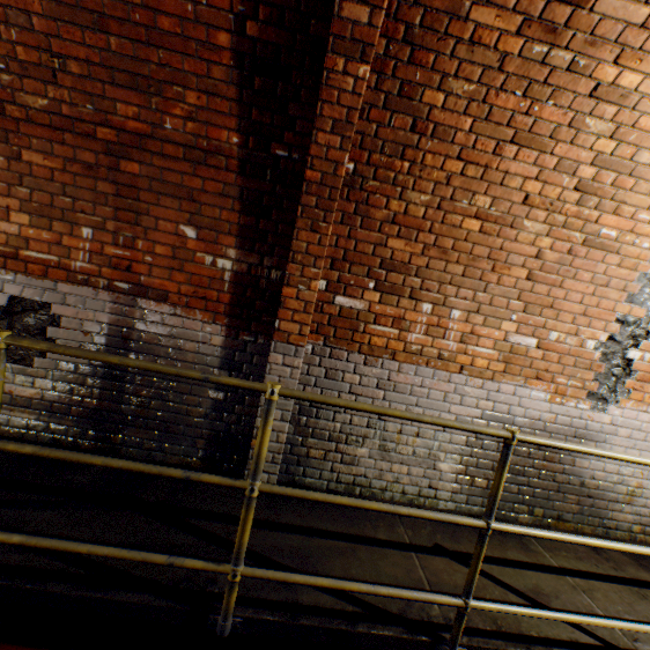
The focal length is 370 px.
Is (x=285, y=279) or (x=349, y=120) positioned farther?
(x=285, y=279)

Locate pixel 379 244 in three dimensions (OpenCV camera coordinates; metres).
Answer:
(0.45, -0.65, 3.04)

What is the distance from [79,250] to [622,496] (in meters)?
5.39

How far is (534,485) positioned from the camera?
3.48m

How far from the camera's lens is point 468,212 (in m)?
2.94

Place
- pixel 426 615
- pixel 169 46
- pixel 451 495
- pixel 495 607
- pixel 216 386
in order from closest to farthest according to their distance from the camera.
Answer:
pixel 495 607
pixel 426 615
pixel 169 46
pixel 216 386
pixel 451 495

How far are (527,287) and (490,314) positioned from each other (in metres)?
0.37

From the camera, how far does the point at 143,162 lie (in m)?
2.81

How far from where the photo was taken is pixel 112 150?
278 cm

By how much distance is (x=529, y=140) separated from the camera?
2620mm

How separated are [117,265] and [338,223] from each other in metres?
1.81

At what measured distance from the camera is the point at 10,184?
9.34ft

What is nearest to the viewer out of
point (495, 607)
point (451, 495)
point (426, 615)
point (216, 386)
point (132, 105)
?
point (495, 607)

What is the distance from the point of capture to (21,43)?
2.47 metres

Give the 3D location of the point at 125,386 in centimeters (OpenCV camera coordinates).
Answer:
(-169, 53, 312)

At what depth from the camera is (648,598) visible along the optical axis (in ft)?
9.07

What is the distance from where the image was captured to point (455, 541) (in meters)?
2.96

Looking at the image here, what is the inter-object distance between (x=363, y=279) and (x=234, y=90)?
1.63 metres

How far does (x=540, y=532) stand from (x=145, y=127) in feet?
11.8

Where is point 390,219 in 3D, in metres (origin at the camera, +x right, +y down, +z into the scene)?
(0.52, -0.84, 2.97)

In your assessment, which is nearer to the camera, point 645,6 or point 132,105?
point 645,6

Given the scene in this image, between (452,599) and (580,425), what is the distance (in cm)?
232

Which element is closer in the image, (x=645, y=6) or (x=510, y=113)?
(x=645, y=6)
